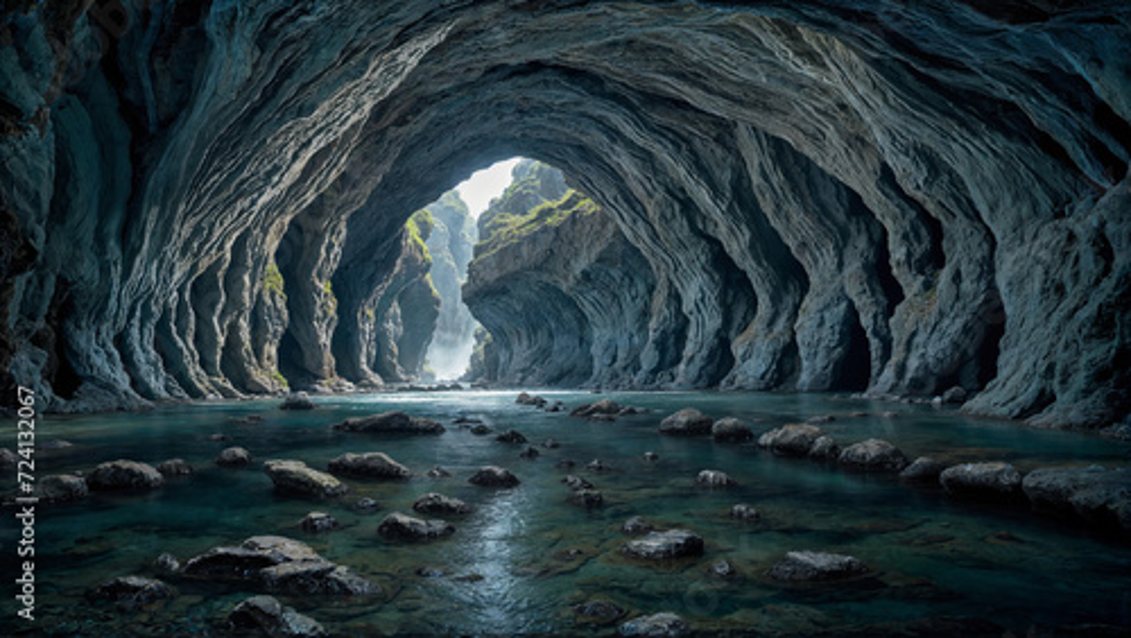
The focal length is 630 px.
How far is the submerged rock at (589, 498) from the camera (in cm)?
553.5
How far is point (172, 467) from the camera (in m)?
6.893
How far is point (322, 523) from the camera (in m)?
4.699
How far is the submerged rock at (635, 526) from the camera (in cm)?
468.4
